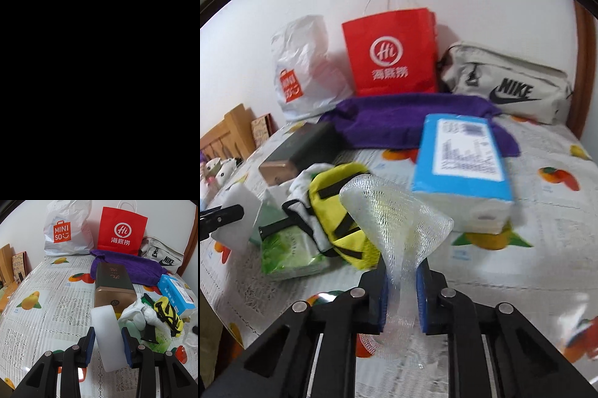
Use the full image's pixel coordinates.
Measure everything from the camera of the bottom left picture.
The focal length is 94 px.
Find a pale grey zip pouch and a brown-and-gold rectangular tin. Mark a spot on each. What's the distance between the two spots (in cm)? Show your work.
Pale grey zip pouch: at (163, 256), depth ≈ 42.6 cm
Brown-and-gold rectangular tin: at (114, 285), depth ≈ 17.3 cm
Gap across the image ≈ 40.2 cm
Depth gap = 42.6 - 17.3 = 25.3 cm
Distance = √(gap across the image² + depth gap²) = √(40.2² + 25.3²) = 47.5 cm
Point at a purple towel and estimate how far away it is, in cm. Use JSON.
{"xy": [131, 267], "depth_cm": 38.1}
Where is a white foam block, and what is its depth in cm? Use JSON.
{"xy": [105, 334], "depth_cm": 10.3}
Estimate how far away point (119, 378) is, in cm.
11.8
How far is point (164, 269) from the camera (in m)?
0.383
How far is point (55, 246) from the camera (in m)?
0.312
